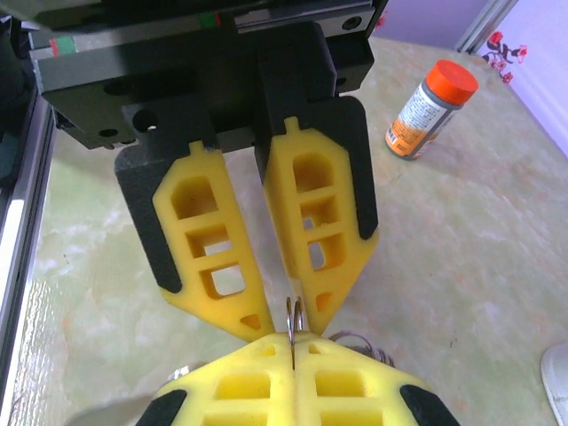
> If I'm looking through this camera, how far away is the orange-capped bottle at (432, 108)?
The orange-capped bottle at (432, 108) sits about 14.6 in away.
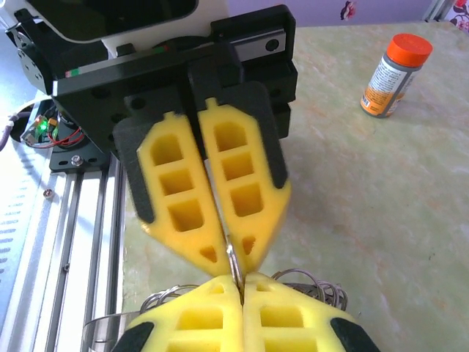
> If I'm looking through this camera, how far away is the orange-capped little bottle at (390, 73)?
The orange-capped little bottle at (390, 73) sits about 15.2 in away.
